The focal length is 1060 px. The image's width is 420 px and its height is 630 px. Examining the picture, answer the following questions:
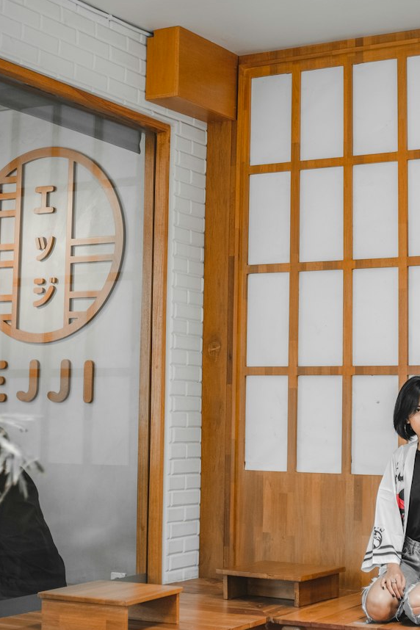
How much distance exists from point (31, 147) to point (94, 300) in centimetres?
71

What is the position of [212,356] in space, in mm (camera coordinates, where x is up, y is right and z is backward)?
(-194, 13, -5032)

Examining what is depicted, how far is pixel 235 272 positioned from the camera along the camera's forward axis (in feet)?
16.4

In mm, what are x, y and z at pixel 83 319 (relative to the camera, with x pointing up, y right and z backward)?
(-18, -524, -4434)

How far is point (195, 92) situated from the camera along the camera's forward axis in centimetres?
477

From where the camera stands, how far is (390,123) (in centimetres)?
467

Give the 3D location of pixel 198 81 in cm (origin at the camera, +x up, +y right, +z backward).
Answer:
(107, -5, -480)

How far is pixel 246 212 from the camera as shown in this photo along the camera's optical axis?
5036 millimetres

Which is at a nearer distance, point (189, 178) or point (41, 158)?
point (41, 158)

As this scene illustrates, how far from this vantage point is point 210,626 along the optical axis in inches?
151

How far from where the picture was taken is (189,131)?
501cm

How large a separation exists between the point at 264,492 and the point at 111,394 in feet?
2.82

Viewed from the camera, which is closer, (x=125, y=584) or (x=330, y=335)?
(x=125, y=584)

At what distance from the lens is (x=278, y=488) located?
15.8 feet

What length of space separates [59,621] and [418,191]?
7.55ft

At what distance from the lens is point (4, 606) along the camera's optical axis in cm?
400

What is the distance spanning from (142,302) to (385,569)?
5.29ft

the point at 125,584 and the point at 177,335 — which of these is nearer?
the point at 125,584

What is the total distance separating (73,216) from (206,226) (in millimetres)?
908

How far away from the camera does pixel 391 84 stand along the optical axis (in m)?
4.68

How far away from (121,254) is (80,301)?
1.17ft
